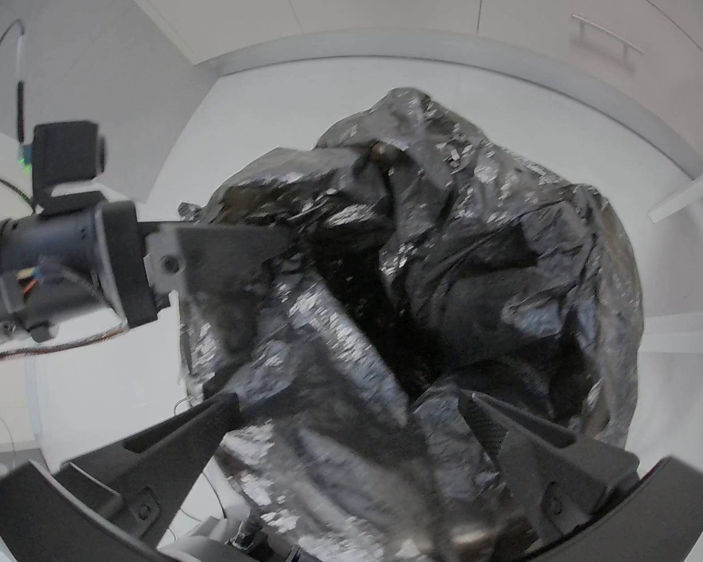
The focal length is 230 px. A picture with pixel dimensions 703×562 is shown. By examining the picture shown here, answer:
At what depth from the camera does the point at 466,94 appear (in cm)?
37.1

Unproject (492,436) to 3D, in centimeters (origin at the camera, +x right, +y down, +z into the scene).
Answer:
(5.0, 5.4, 6.5)

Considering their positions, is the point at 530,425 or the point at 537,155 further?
the point at 537,155

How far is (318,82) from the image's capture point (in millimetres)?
454

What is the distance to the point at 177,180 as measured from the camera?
50.6 cm

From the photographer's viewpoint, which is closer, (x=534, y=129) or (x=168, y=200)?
(x=534, y=129)

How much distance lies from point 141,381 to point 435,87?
97.4 cm

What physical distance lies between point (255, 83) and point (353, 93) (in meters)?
0.339

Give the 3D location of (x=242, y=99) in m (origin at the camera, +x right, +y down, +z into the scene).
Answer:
(-0.302, -0.513, 0.509)

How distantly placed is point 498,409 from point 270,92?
738mm

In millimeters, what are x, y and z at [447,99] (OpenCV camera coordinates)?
(197, -367, 377)

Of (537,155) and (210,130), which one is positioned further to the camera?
(210,130)

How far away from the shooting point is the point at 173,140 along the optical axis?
52.2cm

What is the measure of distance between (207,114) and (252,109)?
20.0 centimetres

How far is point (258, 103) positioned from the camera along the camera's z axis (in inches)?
19.17

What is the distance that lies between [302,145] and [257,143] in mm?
123

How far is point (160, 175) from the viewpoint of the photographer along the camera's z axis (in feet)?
1.736

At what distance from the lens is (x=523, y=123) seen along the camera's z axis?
0.337 meters

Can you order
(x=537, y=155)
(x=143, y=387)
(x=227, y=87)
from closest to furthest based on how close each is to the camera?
(x=537, y=155) → (x=143, y=387) → (x=227, y=87)

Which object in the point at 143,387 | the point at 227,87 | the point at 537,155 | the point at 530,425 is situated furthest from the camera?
the point at 227,87

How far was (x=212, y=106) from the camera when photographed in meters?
0.543

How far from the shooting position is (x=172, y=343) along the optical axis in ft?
1.373

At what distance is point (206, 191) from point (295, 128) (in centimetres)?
25.0
